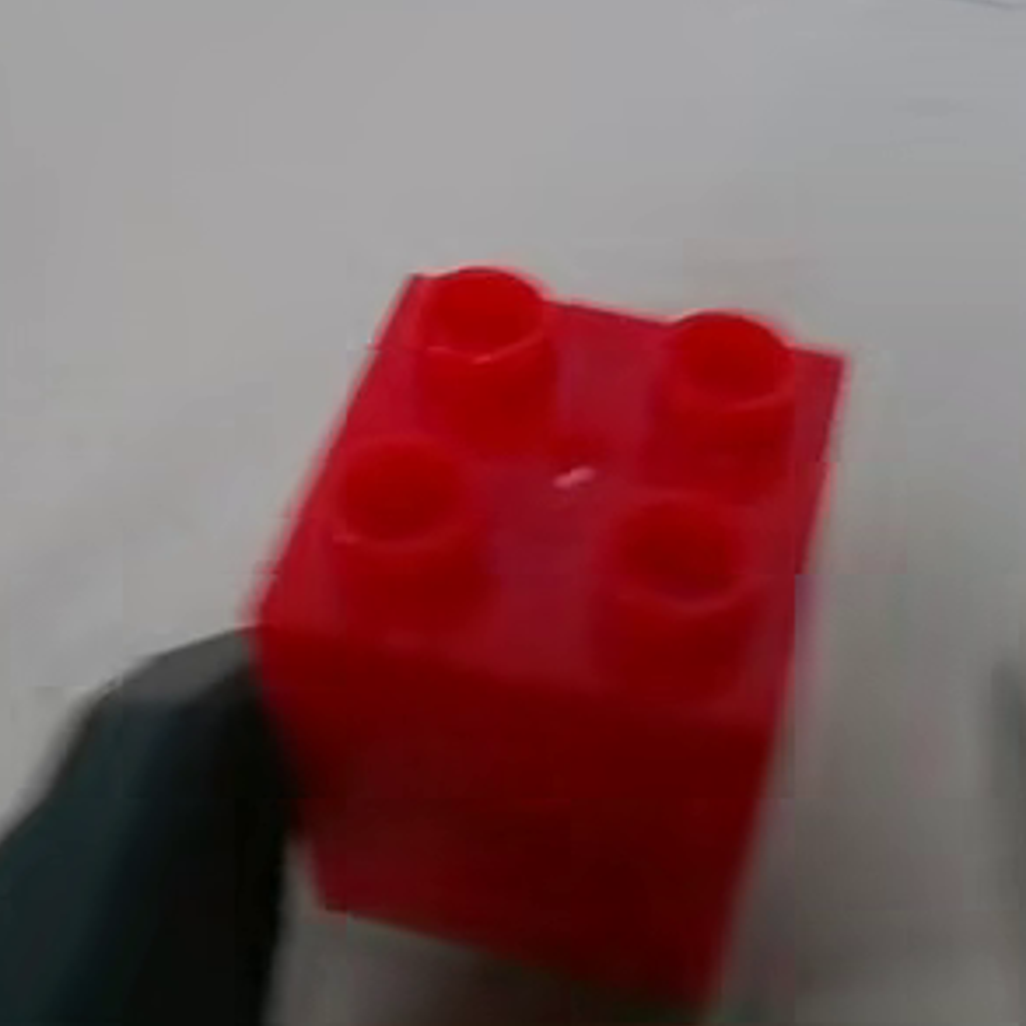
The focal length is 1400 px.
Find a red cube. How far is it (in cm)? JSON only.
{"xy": [527, 604], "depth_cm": 7.8}
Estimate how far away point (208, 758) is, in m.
0.08
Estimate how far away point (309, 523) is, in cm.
8.2
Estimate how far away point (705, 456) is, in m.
0.09
